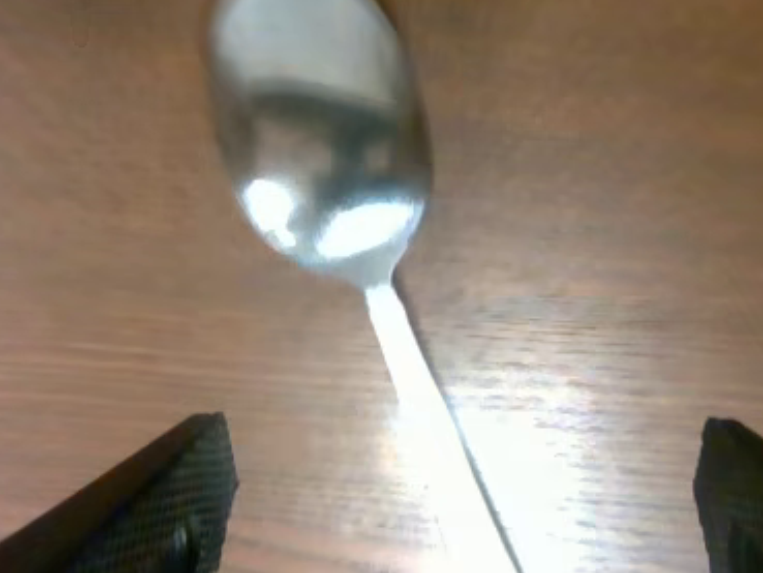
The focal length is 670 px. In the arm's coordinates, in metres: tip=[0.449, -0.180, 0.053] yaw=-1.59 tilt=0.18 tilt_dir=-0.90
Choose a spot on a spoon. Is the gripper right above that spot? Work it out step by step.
Spoon: pixel (319, 110)
Spot straight below the gripper: (420, 266)
Offset right in the image ≈ -0.021 m
Offset up in the image ≈ 0.038 m
Image right, in the arm's axes = (cos(yaw), sin(yaw)) = (cos(-1.59), sin(-1.59)) = (-0.019, -1.000)
Image up, in the arm's axes = (-sin(yaw), cos(yaw)) = (1.000, -0.019)
Move = offset right · image right + offset up · image up = -0.021 · (-0.019, -1.000) + 0.038 · (1.000, -0.019) = (0.038, 0.020) m
Target = tip + move = (0.449, -0.180) + (0.038, 0.020) = (0.487, -0.160) m
Distance to move = √(0.038² + 0.020²) = 0.043 m
Lined up (within 0.02 m)? 0.043 ≥ 0.02, so no
